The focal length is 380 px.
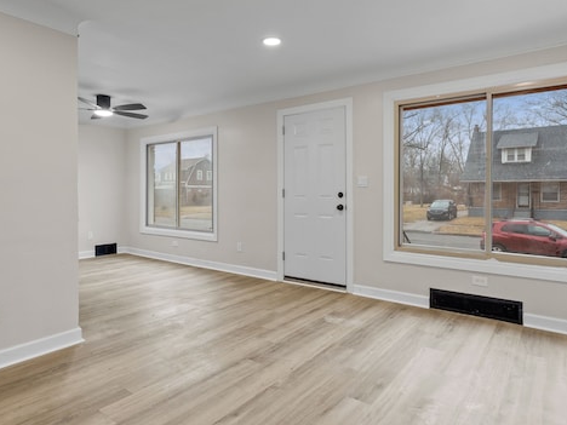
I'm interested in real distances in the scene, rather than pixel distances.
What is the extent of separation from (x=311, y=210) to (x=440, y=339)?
2.09 m

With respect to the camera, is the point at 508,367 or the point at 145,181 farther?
the point at 145,181

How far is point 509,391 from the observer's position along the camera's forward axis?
7.16ft

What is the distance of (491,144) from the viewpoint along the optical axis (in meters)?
3.43

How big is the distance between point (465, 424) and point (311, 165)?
314 cm

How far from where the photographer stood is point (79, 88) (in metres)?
4.62

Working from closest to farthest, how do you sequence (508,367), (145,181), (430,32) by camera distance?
1. (508,367)
2. (430,32)
3. (145,181)

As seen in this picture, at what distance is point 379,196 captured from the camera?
4008 millimetres

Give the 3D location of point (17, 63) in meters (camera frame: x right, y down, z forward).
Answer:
(-1.76, -0.99, 2.48)

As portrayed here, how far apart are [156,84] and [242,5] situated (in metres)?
2.25

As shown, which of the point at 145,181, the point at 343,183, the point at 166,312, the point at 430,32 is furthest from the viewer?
the point at 145,181

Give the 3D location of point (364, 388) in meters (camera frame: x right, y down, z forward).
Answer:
(0.47, 1.01, 2.22)

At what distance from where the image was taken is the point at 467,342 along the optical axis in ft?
9.49

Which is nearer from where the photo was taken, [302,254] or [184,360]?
[184,360]

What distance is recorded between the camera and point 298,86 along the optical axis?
4.48m

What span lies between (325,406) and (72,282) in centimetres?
202

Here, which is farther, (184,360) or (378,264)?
(378,264)

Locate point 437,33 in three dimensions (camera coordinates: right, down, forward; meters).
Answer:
(1.24, -1.44, 2.98)

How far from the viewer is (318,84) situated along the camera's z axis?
4338 mm

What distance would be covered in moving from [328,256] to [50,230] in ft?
9.24

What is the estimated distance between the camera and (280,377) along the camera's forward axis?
92.7 inches

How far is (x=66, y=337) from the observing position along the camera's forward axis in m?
2.79

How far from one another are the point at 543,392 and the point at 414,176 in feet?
7.34
